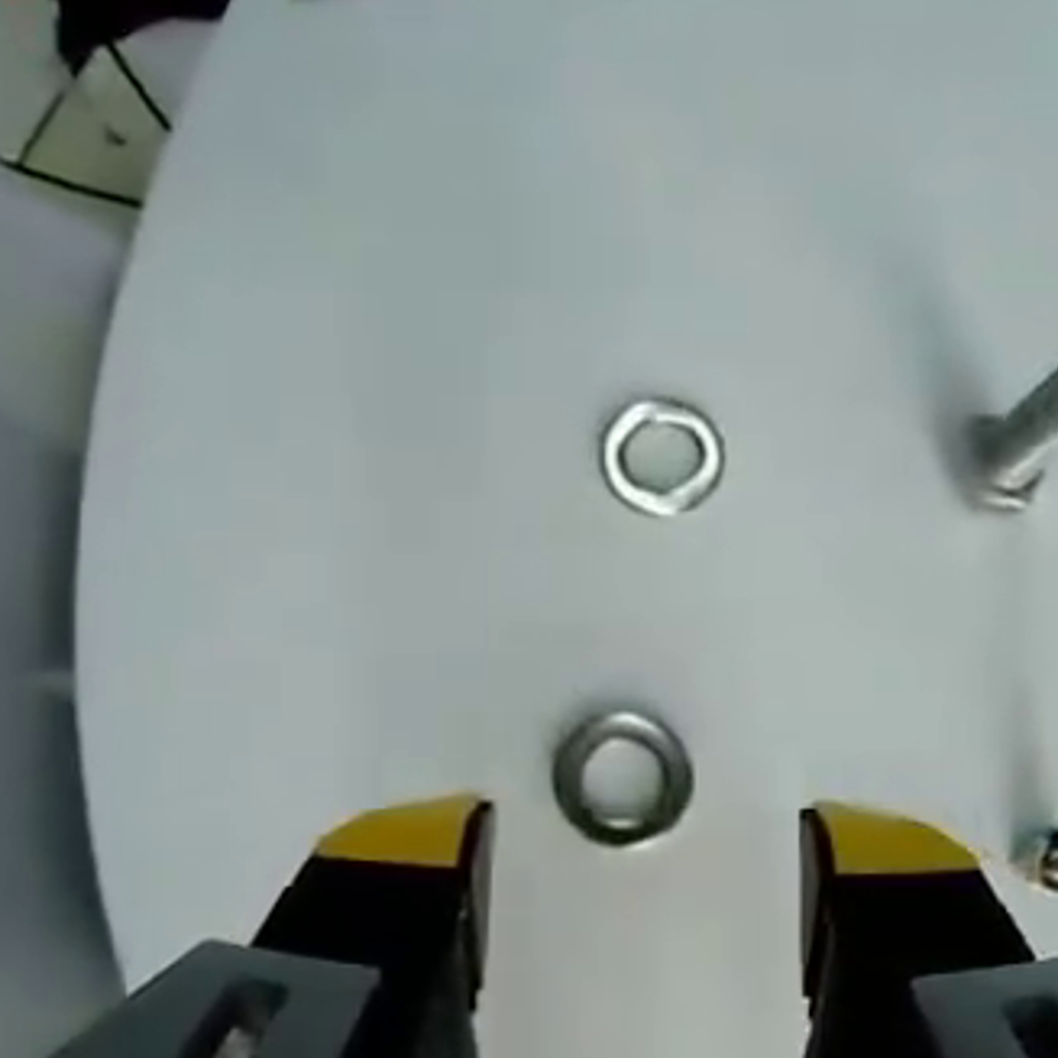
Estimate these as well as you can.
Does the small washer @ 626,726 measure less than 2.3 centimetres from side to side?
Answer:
no
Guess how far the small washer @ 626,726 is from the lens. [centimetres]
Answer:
16.8 centimetres
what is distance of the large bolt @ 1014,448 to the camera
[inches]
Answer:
6.5 inches
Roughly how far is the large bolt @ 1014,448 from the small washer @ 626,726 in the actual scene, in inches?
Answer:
5.0 inches
